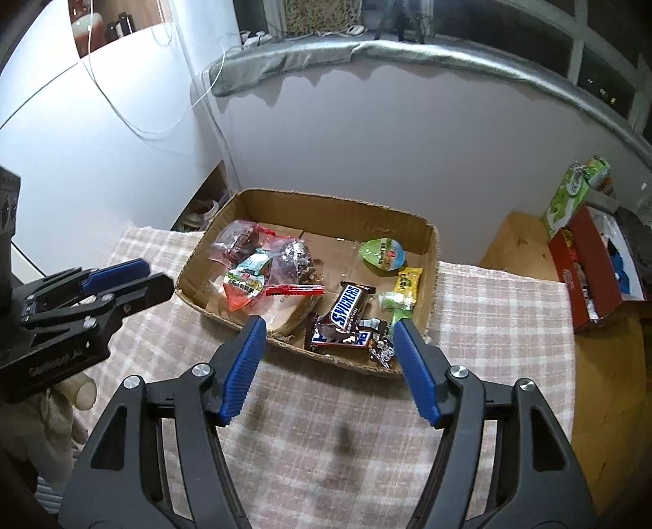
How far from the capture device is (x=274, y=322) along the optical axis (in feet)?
0.77

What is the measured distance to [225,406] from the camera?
6.2 centimetres

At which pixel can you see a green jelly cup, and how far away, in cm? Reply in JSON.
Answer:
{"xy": [383, 252], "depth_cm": 27.6}

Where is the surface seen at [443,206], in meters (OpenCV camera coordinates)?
(0.362, -0.160, 0.709)

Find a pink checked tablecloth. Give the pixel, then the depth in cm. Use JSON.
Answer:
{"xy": [489, 309], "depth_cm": 24.8}

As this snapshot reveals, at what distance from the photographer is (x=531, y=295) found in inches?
9.67

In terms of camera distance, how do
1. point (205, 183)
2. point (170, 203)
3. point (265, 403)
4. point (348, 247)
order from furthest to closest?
point (205, 183) > point (170, 203) > point (348, 247) > point (265, 403)

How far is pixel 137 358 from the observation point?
25.1 cm

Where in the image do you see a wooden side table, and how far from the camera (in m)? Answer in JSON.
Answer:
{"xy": [526, 240], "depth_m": 0.580}

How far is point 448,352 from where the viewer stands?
0.753 ft

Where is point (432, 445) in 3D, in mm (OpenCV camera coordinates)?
(102, 181, 175)

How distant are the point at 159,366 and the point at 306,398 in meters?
0.19

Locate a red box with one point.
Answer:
(587, 268)

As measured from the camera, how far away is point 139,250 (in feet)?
1.20

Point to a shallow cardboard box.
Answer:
[428, 244]

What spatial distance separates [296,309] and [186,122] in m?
0.63

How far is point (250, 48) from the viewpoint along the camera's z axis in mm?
520

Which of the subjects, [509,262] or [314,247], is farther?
[509,262]

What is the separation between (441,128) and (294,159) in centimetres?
42.2

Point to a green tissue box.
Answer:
[571,195]

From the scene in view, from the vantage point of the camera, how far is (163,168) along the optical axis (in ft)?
1.68

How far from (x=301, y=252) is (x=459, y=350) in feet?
0.65

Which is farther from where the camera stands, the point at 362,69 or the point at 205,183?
the point at 205,183
